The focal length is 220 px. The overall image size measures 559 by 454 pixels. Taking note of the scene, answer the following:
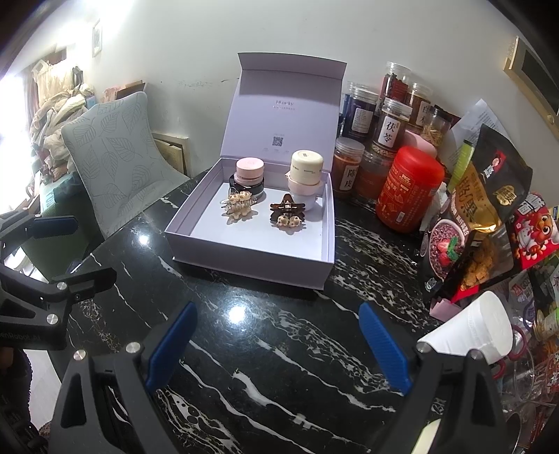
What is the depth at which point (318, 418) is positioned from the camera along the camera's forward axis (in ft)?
0.559

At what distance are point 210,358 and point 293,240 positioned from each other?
0.212 meters

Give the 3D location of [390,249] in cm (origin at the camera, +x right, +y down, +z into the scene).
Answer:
(20.3, 1.3, 35.0)

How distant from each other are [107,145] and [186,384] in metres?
0.903

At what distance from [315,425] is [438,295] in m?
0.254

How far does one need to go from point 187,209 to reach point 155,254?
0.088 metres

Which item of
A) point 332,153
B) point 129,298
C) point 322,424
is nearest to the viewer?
point 322,424

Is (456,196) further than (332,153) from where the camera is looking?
No

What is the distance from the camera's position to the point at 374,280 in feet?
0.988

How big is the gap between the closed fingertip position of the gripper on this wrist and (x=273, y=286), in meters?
0.156

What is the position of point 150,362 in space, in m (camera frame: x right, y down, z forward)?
(-0.047, 0.045, 0.060)

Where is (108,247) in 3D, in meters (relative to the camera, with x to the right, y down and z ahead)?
(-0.302, 0.010, 0.295)

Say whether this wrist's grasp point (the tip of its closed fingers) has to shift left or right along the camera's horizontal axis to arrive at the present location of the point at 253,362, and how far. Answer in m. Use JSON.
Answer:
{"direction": "left", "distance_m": 0.028}

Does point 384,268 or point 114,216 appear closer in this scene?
point 384,268

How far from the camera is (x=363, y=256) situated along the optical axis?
0.332 m

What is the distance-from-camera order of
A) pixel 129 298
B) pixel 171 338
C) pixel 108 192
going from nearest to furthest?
pixel 171 338 < pixel 129 298 < pixel 108 192

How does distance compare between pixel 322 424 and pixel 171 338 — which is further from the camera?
pixel 322 424

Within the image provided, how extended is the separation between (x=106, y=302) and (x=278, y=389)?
0.263 meters

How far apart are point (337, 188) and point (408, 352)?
393mm

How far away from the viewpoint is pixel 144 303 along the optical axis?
242 millimetres

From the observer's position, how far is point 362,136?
38.3cm

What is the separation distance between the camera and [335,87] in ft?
1.165

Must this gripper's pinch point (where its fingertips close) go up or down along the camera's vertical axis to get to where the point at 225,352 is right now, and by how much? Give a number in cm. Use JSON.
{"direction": "down", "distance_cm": 9.0}

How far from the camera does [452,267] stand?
22.2 cm

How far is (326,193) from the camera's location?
38.1cm

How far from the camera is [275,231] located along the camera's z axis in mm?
347

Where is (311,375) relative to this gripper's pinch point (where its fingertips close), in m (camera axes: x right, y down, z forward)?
(0.036, 0.114, 0.077)
